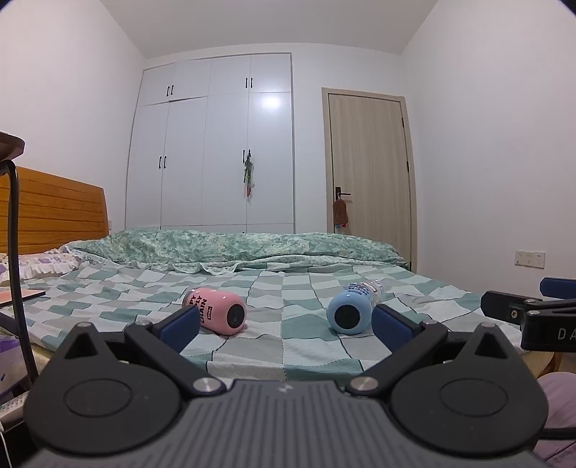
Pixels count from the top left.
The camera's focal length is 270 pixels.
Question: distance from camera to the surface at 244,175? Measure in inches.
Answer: 93.9in

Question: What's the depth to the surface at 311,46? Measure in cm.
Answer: 238.1cm

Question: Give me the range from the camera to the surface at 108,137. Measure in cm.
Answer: 195.4cm

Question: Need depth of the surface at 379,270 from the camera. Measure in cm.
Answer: 103.2cm

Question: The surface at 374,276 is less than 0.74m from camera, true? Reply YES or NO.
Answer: NO

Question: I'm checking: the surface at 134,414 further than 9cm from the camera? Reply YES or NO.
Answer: NO

